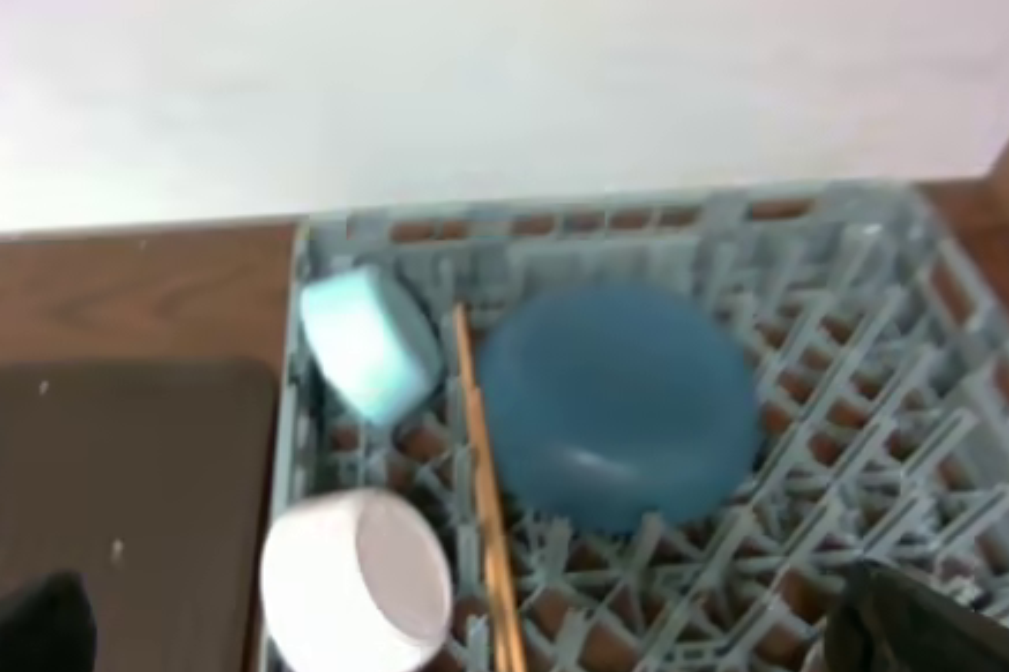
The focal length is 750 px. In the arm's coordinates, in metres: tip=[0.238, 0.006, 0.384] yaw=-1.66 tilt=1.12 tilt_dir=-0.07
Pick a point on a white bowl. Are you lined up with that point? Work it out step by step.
White bowl: pixel (359, 587)
Where the gripper would land, going straight down: below the picture
Gap right in the picture ≈ -0.060 m
Gap up in the picture ≈ 0.120 m
Picture right, in the arm's axes = (cos(yaw), sin(yaw)) = (cos(-1.66), sin(-1.66)) = (-0.089, -0.996)
Picture up, in the arm's axes = (-sin(yaw), cos(yaw)) = (0.996, -0.089)
Move = gap right × picture right + gap up × picture up = -0.060 × (-0.089, -0.996) + 0.120 × (0.996, -0.089) = (0.125, 0.049) m
Goal = tip + move = (0.238, 0.006) + (0.125, 0.049) = (0.363, 0.055) m
Length of the move = √(0.125² + 0.049²) = 0.134 m
Lined up (within 0.02 m)? 0.134 ≥ 0.02, so no
